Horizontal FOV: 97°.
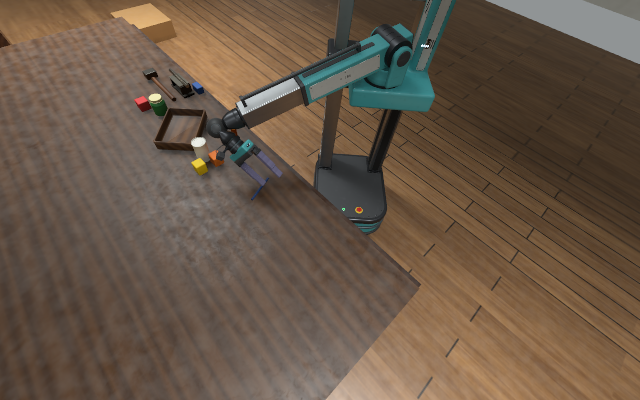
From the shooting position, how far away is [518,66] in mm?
3466

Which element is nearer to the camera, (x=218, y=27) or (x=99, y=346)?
(x=99, y=346)

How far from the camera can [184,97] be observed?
58.95 inches

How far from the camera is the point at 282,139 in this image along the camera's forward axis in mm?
2475

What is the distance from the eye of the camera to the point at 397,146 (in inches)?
99.65

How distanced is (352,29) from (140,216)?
363.0 cm

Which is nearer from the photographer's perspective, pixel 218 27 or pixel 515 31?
pixel 218 27

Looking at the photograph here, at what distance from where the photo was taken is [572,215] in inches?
88.24

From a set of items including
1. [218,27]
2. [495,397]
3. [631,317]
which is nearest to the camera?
[495,397]

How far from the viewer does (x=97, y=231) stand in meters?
1.05

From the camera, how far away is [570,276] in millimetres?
1945

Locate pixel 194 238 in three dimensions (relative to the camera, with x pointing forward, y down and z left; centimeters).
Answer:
(106.5, 14.5, 47.4)

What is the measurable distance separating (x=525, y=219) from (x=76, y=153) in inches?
112.32

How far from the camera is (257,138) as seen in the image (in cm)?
146.3

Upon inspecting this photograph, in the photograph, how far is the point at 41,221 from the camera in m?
1.06

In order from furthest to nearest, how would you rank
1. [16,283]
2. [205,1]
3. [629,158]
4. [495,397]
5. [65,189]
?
[205,1]
[629,158]
[495,397]
[65,189]
[16,283]

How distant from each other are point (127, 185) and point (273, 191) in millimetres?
603

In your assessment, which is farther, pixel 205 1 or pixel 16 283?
pixel 205 1

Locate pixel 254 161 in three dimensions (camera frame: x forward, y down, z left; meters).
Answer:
(1.297, -0.177, 0.301)

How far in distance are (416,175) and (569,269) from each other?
4.029 ft

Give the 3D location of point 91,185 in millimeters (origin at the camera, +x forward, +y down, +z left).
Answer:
(1161, -60, 941)

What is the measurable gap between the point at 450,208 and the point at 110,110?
2266 mm

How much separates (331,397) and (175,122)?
1.61 meters
